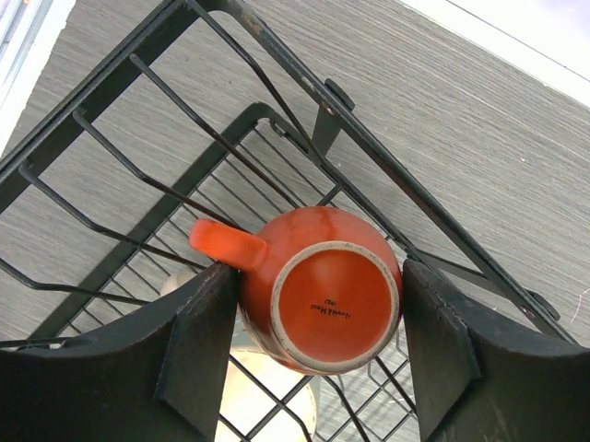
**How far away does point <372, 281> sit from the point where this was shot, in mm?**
113 millimetres.

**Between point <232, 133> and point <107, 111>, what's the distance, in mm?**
123 millimetres.

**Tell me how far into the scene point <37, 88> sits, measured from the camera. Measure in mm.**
367 millimetres.

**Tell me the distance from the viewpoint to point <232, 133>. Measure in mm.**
333 millimetres.

